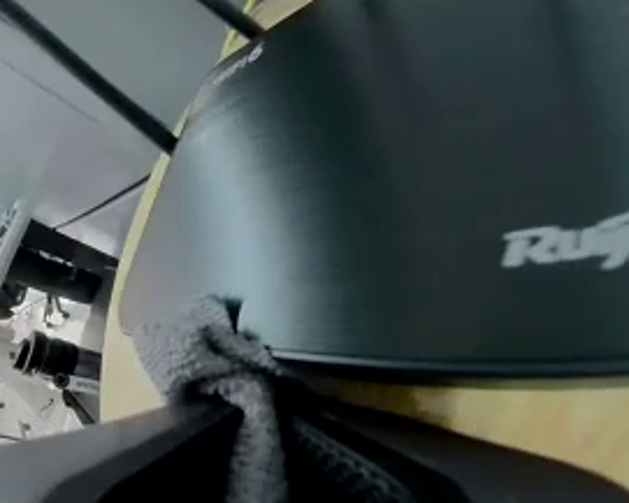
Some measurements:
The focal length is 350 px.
Input: How far is the dark grey cloth @ 254,483 located from the surface at 470,75?
Output: about 0.129 meters
Input: How far is the surface at 177,117 located from the surface at 54,321?
Output: about 3.084 meters
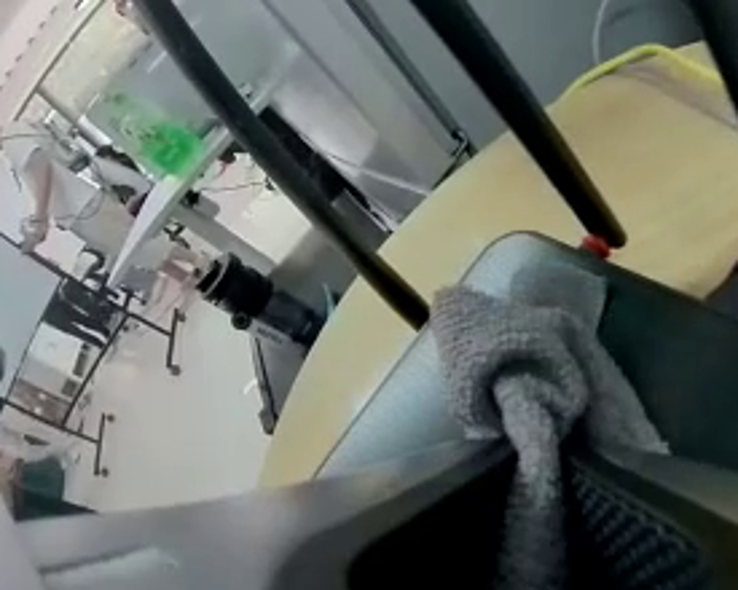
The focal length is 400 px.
Input: How far is the bunched grey cloth @ 521,382 located from the surface at 637,438?
Output: about 0.040 meters
Input: How far is the surface at 411,438 located from the surface at 336,52?
Output: about 0.258 meters
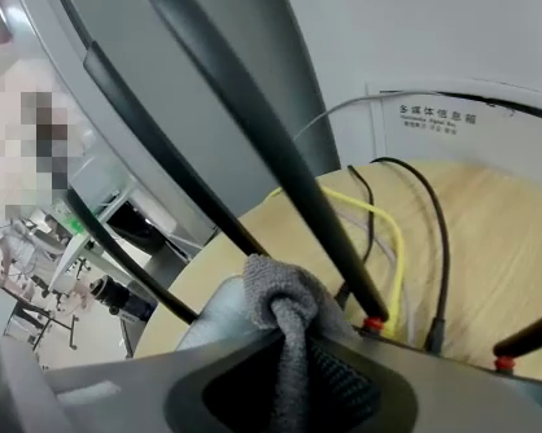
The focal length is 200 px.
Input: How far is the surface at 213,298 located from the grey cloth @ 279,291?
Output: about 0.077 meters
Input: How far is the surface at 287,61 located from the surface at 226,291?
Output: about 0.546 meters
